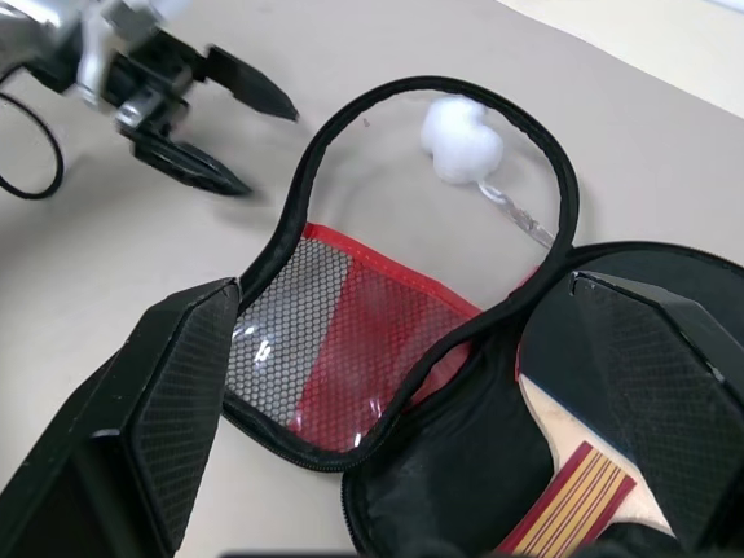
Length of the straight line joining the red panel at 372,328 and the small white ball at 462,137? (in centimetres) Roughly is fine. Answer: My estimate is 15 cm.
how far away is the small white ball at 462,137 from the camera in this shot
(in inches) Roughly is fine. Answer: That's 14 in.
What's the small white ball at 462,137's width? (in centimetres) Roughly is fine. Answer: About 4 cm.
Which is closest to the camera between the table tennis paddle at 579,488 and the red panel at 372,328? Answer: Going with the table tennis paddle.
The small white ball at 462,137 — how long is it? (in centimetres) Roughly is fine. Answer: I make the small white ball at 462,137 about 7 cm.
